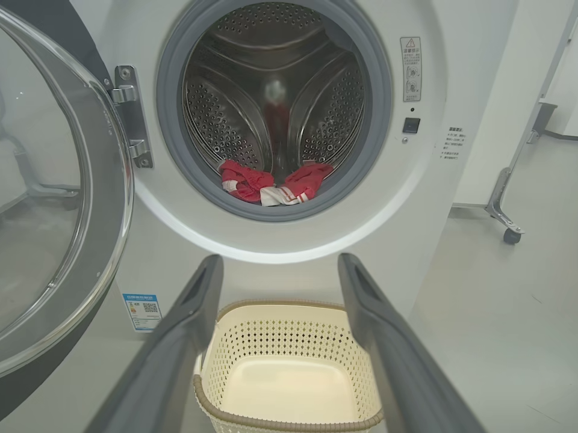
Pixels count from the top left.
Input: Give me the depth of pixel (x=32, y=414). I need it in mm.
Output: The depth is 374 mm.
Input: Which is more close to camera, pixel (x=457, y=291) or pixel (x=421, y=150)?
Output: pixel (x=421, y=150)
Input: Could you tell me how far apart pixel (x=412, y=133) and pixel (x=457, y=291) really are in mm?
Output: Approximately 714 mm.
